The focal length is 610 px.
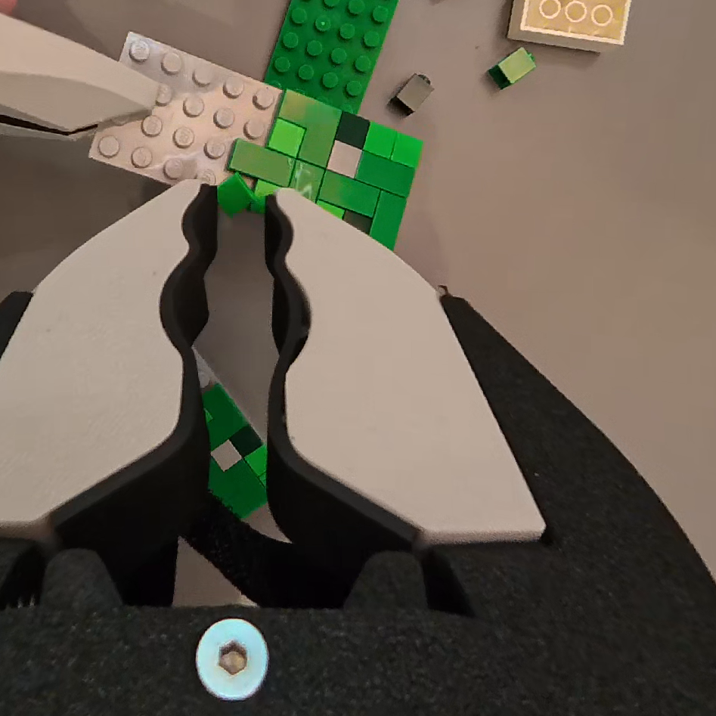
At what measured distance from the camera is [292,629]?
0.057 metres

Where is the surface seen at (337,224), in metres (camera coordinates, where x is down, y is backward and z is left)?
(-0.025, -0.110, 0.004)

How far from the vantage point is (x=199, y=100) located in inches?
5.24

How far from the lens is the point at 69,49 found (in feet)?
0.346

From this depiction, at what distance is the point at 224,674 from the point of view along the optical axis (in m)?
0.056

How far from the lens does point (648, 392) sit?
0.757 ft

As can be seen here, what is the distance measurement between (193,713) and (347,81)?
176 mm

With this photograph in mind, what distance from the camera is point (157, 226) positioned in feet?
0.336

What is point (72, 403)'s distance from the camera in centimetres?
7.3

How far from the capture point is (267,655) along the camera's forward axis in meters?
0.055

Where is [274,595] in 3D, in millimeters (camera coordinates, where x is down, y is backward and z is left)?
(78, -225, 32)

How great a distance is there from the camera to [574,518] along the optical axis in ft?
0.244

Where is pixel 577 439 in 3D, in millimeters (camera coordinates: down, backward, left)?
(8, -83, -25)
